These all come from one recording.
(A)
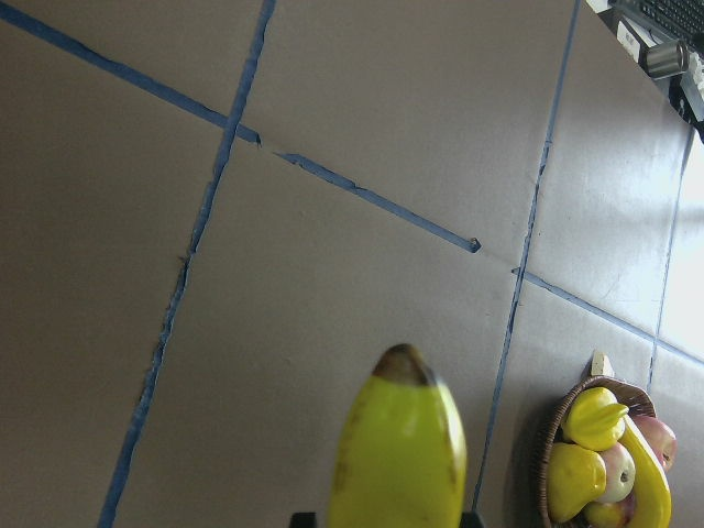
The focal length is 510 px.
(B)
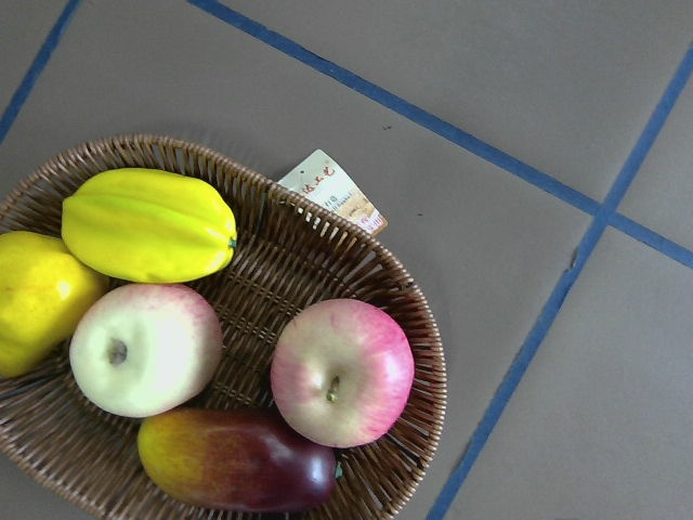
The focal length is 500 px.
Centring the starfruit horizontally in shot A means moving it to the left.
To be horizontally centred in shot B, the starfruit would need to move right.
